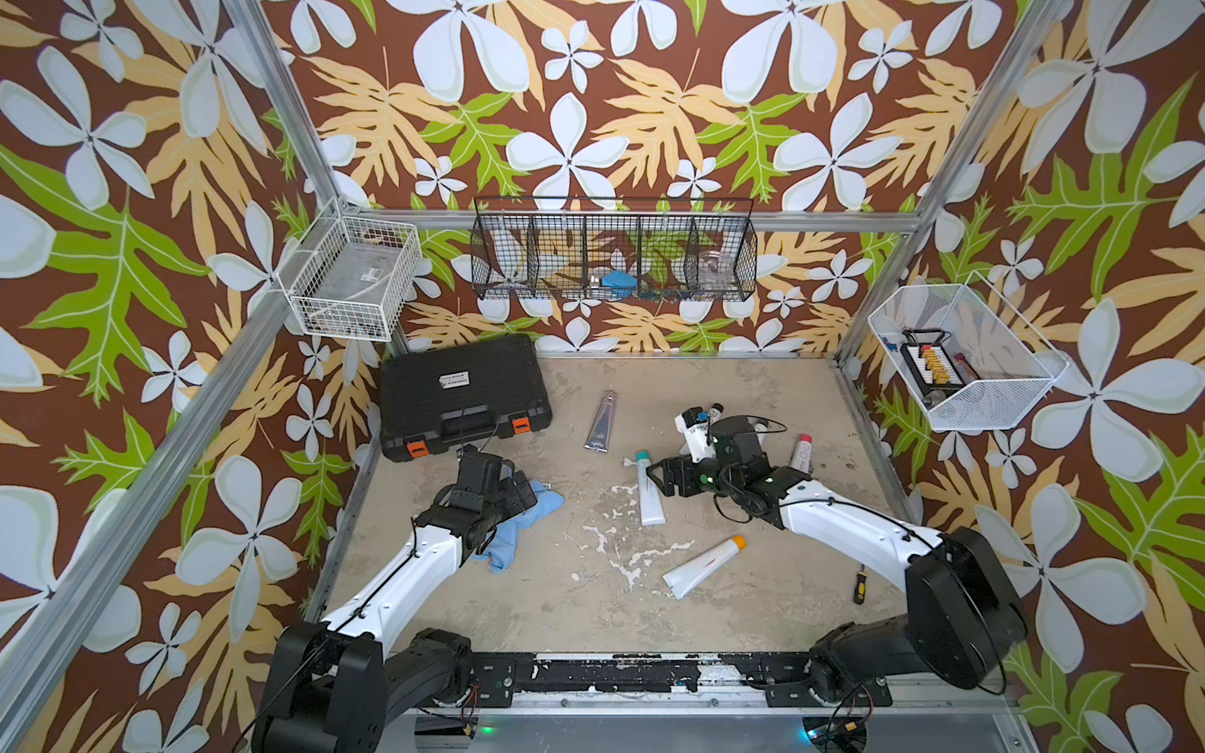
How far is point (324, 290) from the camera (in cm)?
83.7
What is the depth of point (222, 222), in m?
0.667
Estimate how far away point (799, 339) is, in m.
1.249
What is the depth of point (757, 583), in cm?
86.4
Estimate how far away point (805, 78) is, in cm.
76.7
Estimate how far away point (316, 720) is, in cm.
41.1
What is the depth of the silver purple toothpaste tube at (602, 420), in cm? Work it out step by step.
Real size ≈ 15.8 cm
Edge pixels: (595, 451), (608, 389)
Size in pixels = √((608 − 595)² + (451 − 389)²) = 63 px
Focal length ≈ 460 px
Depth = focal length × real size / size in pixels = 460 × 15.8 / 63 = 115.4 cm
